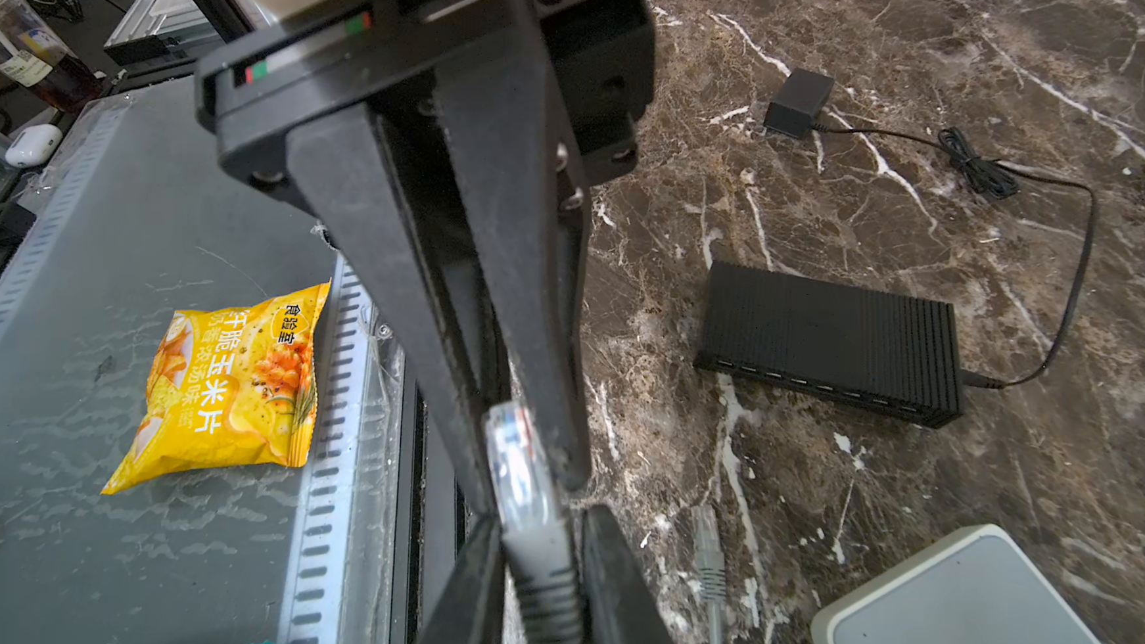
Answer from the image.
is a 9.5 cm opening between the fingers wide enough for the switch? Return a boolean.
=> true
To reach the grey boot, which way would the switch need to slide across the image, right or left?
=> left
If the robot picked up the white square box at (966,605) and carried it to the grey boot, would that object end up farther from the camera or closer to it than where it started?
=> closer
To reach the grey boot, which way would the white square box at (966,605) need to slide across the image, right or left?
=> left
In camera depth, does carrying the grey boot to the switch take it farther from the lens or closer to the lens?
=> farther
